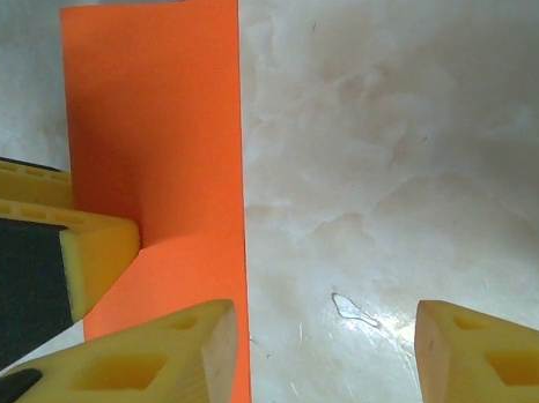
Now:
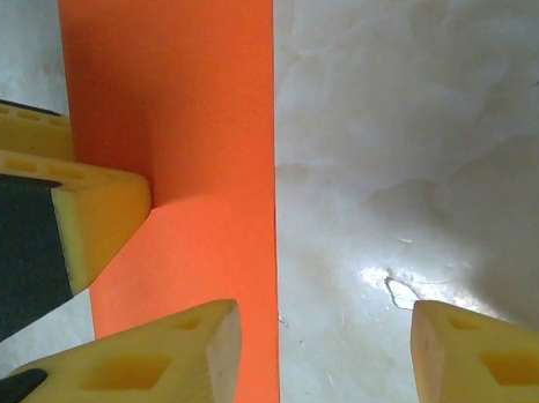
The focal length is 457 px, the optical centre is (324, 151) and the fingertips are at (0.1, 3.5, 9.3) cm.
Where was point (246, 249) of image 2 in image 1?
[221, 279]
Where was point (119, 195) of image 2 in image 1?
[114, 237]
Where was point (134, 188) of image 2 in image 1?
[126, 231]
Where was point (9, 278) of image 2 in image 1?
[21, 308]
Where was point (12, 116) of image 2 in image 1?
[20, 172]
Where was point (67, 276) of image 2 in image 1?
[69, 306]
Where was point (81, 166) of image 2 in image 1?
[82, 213]
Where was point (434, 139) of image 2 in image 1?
[360, 181]
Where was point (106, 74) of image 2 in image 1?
[103, 137]
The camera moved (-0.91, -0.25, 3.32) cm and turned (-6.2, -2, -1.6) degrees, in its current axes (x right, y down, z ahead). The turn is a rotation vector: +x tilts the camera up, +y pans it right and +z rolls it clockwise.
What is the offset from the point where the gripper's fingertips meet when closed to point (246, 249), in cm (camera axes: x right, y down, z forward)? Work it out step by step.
In image 1: (221, 279)
Lens distortion: small
Without the rotation = (221, 279) rotated by (6.2, 2, 1.6) degrees = (237, 224)
Disparity in y = 224 − 249 = -25 px
Pixels from centre = 224 − 151 = 73 px
Depth = (focal length × move down − pixels from centre × move ahead) ÷ disparity = (457 × (-0.25) − 73 × 3.32) ÷ (-25) = (-114.25 − 242.36) ÷ (-25) = -356.61 ÷ (-25) = 14.3 cm
Right of the camera = (x − centre x) × depth ÷ focal length = (246 − 324) × 14.3 ÷ 457 = -2.4 cm
Down from the camera = (y − centre y) × depth ÷ focal length = (249 − 151) × 14.3 ÷ 457 = 3.1 cm
From the fingertips = (right, down, depth) − fingertips = (-2.4, 3.1, 14.3) − (0.1, 3.5, 9.3) = (-2.5, -0.4, 5.0) cm
Is that point where the fingertips would close? no
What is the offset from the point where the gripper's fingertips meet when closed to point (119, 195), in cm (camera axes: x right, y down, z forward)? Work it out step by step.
In image 1: (114, 237)
Lens distortion: small, but the parallax is too slight for a reliable depth
Depth by eye ≈ 14.5 cm
Right of the camera = (x − centre x) × depth ÷ focal length = (119 − 324) × 14.5 ÷ 457 = -6.5 cm
Down from the camera = (y − centre y) × depth ÷ focal length = (195 − 151) × 14.5 ÷ 457 = 1.4 cm
From the fingertips = (right, down, depth) − fingertips = (-6.5, 1.4, 14.5) − (0.1, 3.5, 9.3) = (-6.6, -2.1, 5.2) cm
Is that point where the fingertips would close? no
